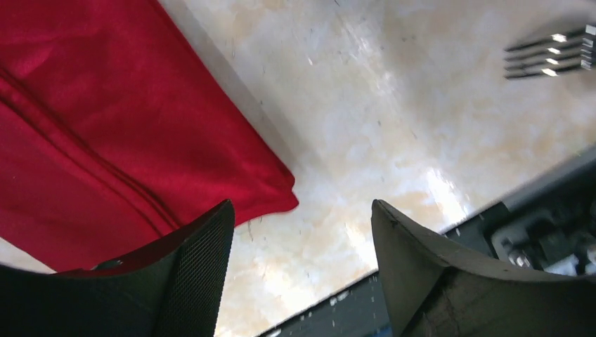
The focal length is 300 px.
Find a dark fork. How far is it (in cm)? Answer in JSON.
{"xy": [555, 55], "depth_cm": 17.5}
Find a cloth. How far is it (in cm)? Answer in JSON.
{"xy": [133, 147], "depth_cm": 16.9}
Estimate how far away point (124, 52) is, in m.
0.149
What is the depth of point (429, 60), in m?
0.172
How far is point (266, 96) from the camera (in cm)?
16.9
